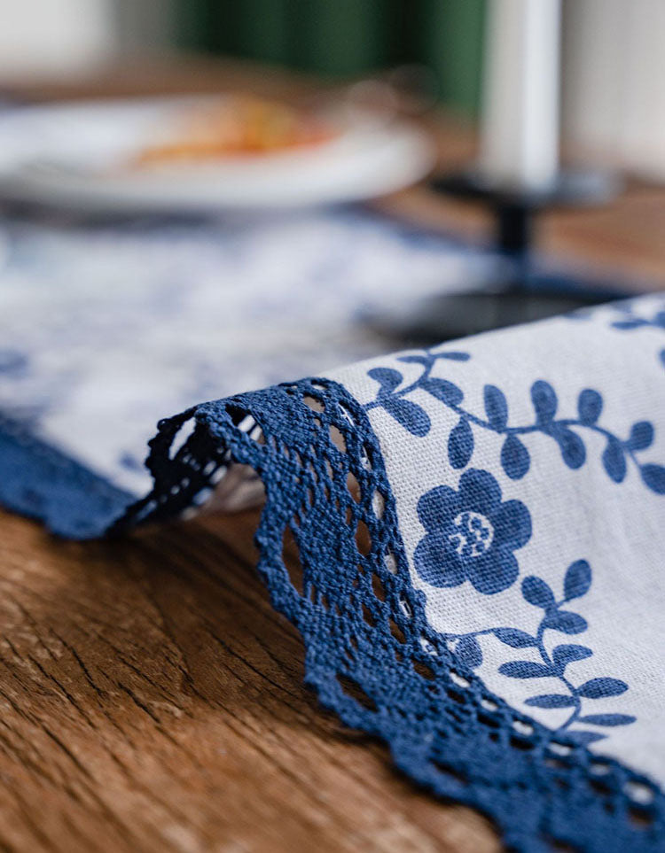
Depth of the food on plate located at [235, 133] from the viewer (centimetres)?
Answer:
94.7 centimetres
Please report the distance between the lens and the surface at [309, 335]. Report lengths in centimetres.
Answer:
70.4 centimetres
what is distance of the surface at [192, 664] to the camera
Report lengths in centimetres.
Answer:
46.0 centimetres
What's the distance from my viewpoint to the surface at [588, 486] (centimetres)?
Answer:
48.3 centimetres
